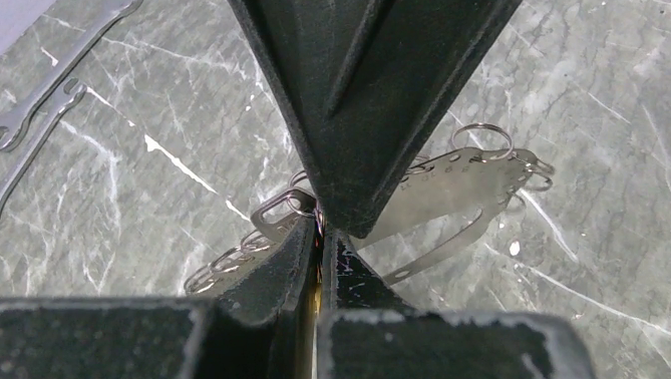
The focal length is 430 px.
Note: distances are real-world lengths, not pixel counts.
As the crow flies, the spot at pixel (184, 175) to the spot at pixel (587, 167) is 0.29 metres.
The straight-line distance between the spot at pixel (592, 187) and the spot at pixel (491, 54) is 0.12 metres.
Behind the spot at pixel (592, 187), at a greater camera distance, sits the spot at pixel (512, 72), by 0.04 metres.
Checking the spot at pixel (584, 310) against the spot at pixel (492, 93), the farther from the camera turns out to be the spot at pixel (492, 93).
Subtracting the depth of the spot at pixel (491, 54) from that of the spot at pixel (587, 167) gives -0.05 metres.
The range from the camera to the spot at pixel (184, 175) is 0.35 metres.
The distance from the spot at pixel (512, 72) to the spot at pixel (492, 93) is 0.02 metres.
